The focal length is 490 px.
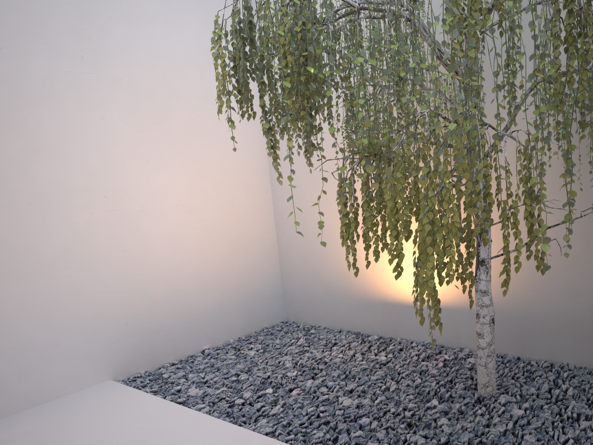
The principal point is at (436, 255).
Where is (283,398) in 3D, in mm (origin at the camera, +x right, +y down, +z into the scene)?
(-877, 853, 2898)

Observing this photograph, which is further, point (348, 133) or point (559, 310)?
point (559, 310)

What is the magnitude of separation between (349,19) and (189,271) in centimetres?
235

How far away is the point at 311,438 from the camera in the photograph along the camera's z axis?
2.40 metres

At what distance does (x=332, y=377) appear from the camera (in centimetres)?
315

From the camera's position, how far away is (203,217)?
3.79 meters

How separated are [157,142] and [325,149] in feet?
3.87

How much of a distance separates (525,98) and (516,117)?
0.88 m

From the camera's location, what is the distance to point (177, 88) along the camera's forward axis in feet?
11.7

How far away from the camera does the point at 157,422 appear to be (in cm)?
263

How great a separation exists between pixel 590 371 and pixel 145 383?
9.49 ft

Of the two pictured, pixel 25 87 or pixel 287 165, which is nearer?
pixel 25 87

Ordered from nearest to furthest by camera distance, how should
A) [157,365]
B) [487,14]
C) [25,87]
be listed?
[487,14] < [25,87] < [157,365]

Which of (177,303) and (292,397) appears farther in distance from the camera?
(177,303)

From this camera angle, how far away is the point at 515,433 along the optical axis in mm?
2325

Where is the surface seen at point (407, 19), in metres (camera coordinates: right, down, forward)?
(-0.14, -1.09, 2.24)

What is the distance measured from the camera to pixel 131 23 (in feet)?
10.8

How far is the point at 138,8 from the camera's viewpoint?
3332mm

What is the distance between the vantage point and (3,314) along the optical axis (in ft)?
9.19

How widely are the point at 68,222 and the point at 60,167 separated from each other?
34 centimetres

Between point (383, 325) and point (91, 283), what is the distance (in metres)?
1.99

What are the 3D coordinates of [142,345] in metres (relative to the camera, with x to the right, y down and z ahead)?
(-2.05, 0.64, 3.45)

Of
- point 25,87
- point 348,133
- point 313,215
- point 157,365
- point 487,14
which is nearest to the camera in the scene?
point 487,14
